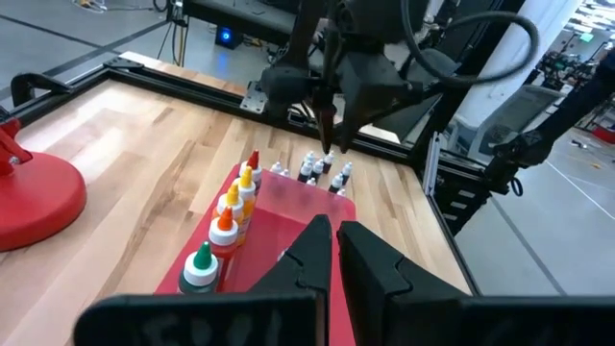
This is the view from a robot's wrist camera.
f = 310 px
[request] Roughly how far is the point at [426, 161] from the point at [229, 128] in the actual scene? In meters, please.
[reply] About 0.467 meters apart.
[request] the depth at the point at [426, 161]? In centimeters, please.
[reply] Close to 75.3 centimeters.
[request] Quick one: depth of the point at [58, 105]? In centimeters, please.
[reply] Looks like 52.2 centimeters.
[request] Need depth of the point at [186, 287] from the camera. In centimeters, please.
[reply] Approximately 26.2 centimeters.
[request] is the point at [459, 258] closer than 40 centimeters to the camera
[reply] No
